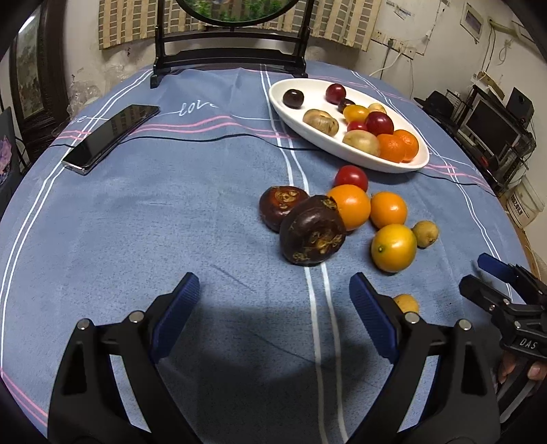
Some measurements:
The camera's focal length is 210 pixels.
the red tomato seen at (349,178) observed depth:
17.8 centimetres
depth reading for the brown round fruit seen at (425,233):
16.0 centimetres
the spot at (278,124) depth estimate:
26.2 centimetres
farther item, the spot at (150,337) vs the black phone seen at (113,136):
the black phone seen at (113,136)
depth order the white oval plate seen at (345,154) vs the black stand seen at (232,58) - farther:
the black stand
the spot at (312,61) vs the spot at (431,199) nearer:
the spot at (431,199)
